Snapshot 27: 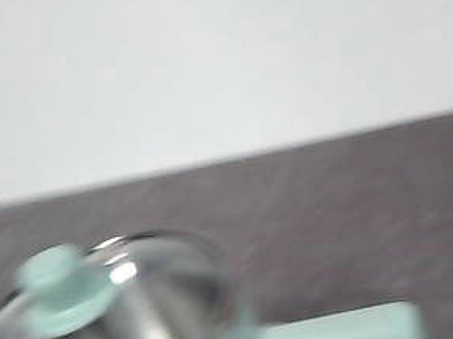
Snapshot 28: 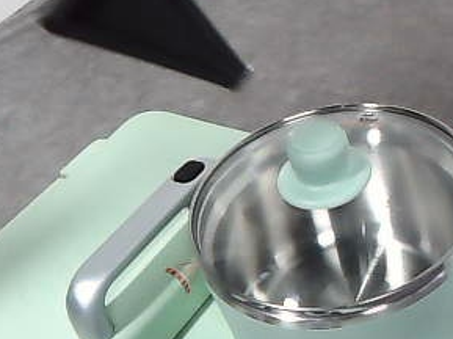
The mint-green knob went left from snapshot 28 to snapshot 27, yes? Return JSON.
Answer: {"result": "yes"}
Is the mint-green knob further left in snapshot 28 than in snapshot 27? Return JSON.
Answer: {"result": "no"}
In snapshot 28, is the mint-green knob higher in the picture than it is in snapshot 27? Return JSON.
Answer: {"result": "yes"}
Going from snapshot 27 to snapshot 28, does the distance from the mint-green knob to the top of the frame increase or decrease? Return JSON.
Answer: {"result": "decrease"}
